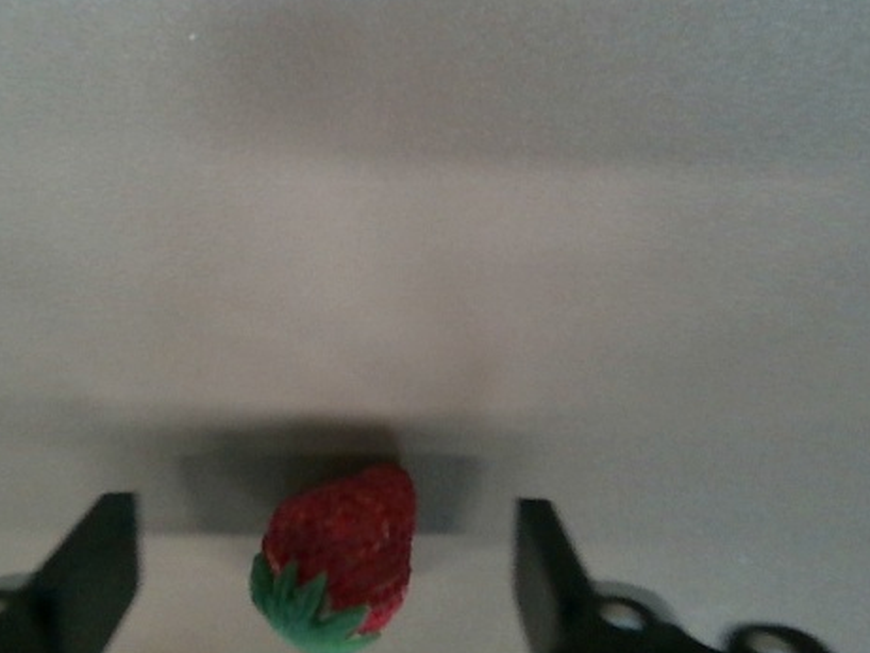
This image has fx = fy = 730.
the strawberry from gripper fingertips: 2.4 centimetres
